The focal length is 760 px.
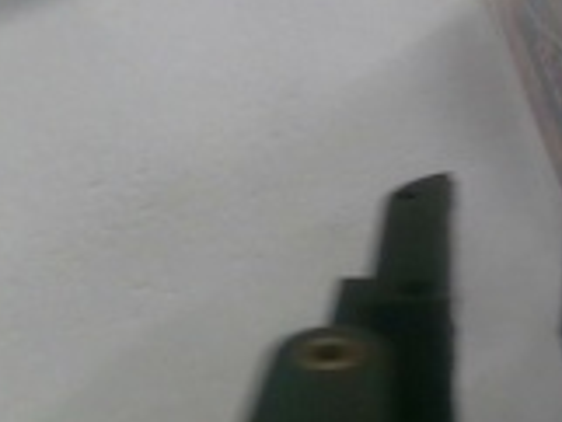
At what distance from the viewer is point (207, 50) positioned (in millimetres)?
187

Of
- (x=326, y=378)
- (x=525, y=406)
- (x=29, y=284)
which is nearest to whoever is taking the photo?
(x=326, y=378)

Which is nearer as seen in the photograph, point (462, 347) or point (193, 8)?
point (462, 347)

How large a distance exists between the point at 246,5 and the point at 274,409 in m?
0.14

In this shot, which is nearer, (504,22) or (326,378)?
(326,378)

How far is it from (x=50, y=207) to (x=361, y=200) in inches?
2.43

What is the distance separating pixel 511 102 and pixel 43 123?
0.10 metres

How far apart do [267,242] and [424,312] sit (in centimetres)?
7.6

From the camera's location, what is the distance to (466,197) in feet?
0.52

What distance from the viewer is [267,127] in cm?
17.3

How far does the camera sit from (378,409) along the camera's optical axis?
69 millimetres

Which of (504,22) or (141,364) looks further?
(504,22)

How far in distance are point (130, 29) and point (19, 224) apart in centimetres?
5.6

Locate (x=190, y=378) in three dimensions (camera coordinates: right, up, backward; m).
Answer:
(-0.016, -0.030, -0.142)

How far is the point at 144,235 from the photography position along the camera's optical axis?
16.0 cm

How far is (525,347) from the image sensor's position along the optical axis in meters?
0.14

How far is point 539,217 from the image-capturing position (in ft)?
0.50

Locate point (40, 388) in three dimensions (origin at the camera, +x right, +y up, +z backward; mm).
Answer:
(-41, -31, -144)

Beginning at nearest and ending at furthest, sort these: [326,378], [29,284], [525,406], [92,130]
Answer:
[326,378] → [525,406] → [29,284] → [92,130]

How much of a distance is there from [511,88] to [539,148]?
0.02 metres

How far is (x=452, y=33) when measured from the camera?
0.18 meters

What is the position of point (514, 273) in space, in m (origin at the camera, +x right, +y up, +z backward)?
(0.047, -0.013, -0.147)

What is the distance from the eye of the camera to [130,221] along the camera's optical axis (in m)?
0.16
